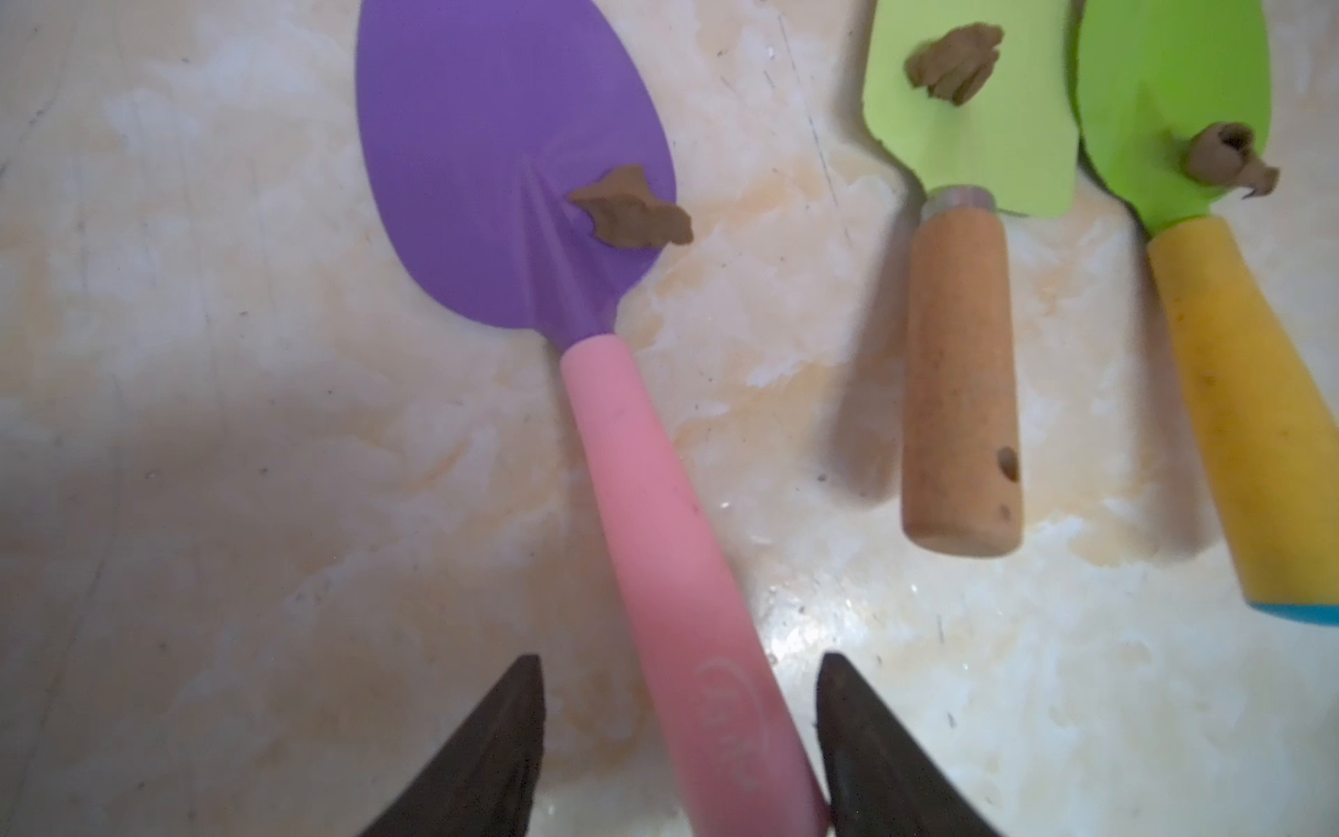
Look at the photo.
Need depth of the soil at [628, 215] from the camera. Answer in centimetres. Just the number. 11.7
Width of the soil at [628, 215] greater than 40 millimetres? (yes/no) no
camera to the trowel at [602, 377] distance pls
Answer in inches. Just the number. 4.2
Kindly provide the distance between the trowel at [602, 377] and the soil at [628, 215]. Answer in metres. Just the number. 0.040
